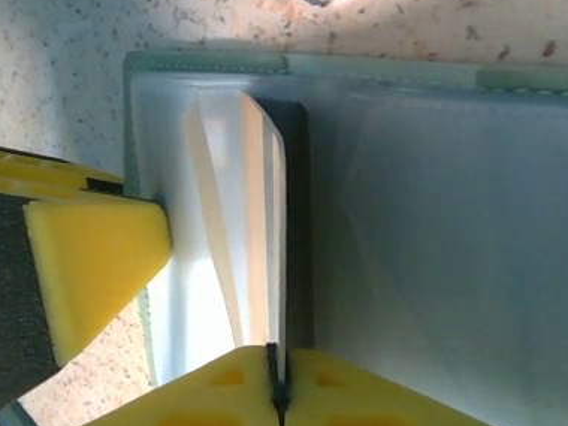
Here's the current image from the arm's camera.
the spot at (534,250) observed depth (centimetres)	8.8
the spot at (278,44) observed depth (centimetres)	11.9
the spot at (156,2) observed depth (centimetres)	14.7
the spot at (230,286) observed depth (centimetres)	13.6
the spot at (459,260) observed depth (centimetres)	9.6
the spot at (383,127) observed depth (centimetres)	10.2
